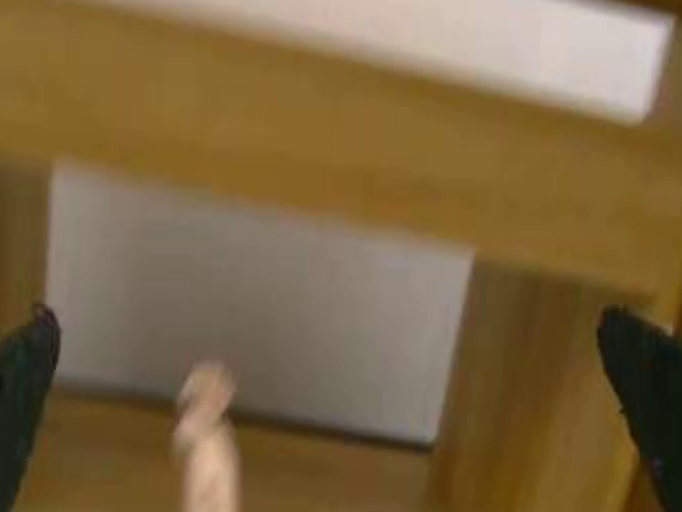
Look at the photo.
The z-distance from the camera to the point at 343,103 is forty-six centimetres.
The z-distance from the camera to the point at 34,78 is forty-three centimetres.
The z-distance from the camera to the point at 537,446 is sixty-nine centimetres.
The z-distance from the camera to the point at 445,193 is forty-eight centimetres.
The z-distance from the camera to the point at 270,148 is forty-six centimetres.
The z-distance from the camera to the point at 493,180 is forty-nine centimetres.
The camera is separated from the point at 264,93 by forty-five centimetres.
